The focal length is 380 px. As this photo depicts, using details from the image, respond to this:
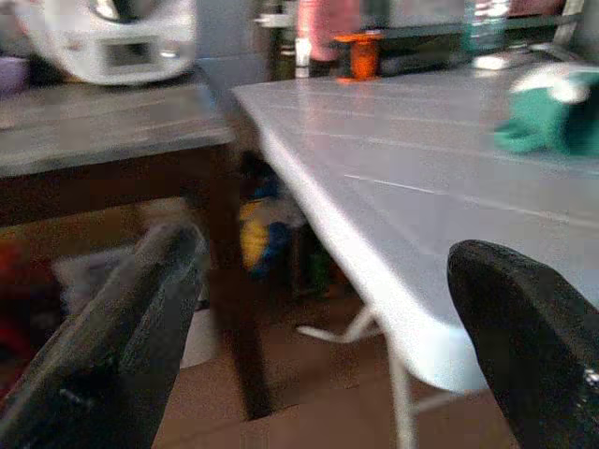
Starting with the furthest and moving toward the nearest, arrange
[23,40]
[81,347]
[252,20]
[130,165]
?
1. [252,20]
2. [23,40]
3. [130,165]
4. [81,347]

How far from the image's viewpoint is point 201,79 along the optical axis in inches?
33.58

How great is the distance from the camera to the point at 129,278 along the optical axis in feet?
0.235

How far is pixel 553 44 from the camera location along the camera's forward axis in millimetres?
950

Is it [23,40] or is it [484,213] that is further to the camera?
[23,40]

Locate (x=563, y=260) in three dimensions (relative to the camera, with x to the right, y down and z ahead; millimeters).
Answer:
(159, 22, 228)

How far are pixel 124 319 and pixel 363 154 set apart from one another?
1.175 feet

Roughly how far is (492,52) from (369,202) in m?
0.820

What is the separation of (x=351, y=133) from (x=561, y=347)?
1.381 feet

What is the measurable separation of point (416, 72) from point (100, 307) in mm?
875

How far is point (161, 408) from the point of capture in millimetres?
75

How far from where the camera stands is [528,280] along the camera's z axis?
74 mm

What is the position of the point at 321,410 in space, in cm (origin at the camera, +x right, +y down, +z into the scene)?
(4.7, 45.1, 91.1)

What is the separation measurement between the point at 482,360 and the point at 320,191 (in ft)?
0.874

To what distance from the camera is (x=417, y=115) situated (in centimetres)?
51.8

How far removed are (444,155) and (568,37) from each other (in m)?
0.931

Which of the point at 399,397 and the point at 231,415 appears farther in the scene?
the point at 231,415

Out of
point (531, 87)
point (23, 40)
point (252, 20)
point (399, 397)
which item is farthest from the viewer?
point (252, 20)

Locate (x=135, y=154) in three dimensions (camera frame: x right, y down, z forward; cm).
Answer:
(-21.8, -9.0, 49.5)

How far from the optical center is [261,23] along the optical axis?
0.895 meters

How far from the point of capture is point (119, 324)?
62 millimetres

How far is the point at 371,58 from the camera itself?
0.775 meters

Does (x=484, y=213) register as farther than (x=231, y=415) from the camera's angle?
No
